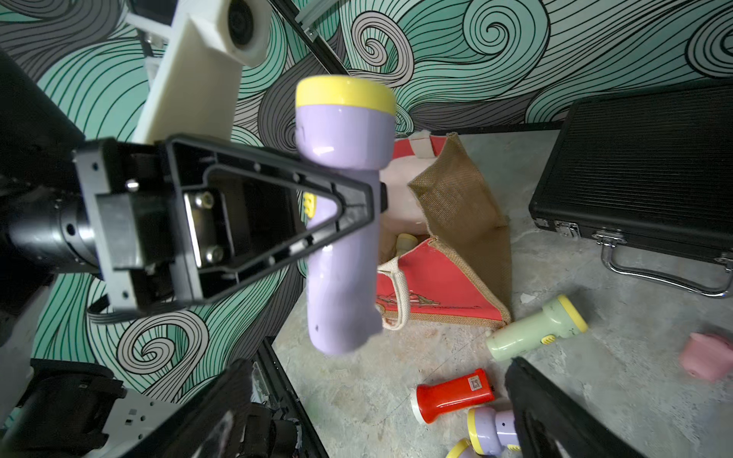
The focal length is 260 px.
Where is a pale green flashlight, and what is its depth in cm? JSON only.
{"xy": [558, 321], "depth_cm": 32.1}
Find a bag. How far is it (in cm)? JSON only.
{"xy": [446, 282], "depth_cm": 32.6}
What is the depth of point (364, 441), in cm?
44.1
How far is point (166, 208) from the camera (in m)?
0.11
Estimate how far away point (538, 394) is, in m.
0.08
